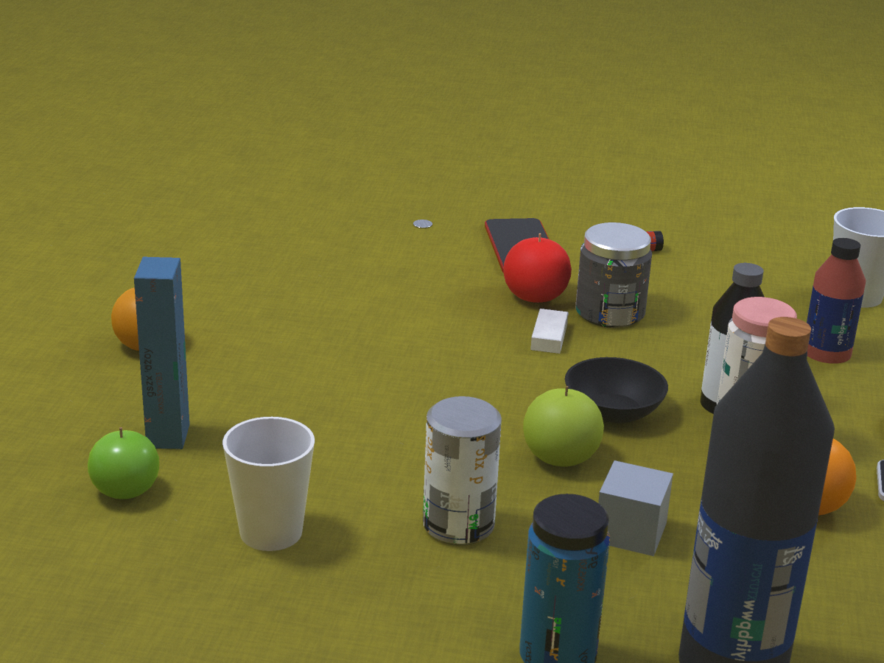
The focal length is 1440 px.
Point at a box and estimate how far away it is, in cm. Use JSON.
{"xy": [162, 351], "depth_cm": 137.5}
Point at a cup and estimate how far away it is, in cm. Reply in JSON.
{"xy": [269, 486], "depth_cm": 124.5}
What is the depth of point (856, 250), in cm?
158.0
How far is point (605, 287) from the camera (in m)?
1.66
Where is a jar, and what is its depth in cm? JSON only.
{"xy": [564, 580], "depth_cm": 110.1}
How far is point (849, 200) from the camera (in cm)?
205.6
